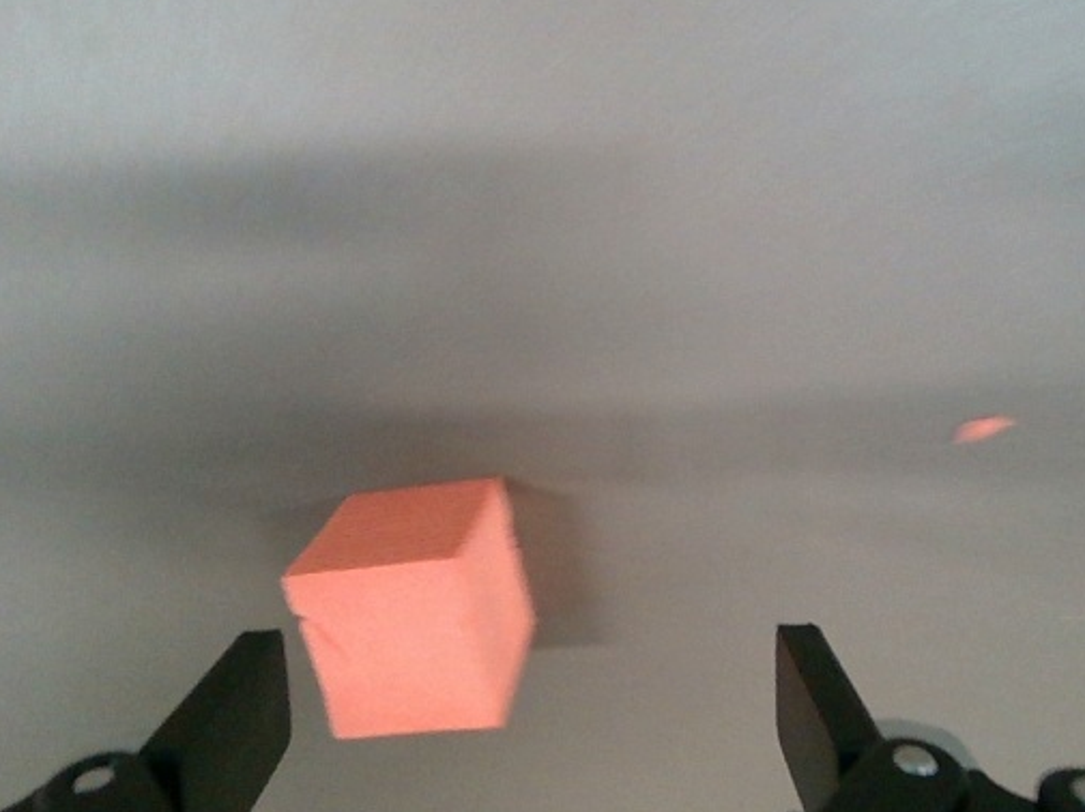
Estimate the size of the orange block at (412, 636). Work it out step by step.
Real size: about 8.2 cm
Opposite edges: (395, 491), (423, 730)
Size in the image = sqrt((423 - 395)^2 + (730 - 491)^2) = 241 px
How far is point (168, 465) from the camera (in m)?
0.319
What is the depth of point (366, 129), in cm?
27.7
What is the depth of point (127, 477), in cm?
32.2
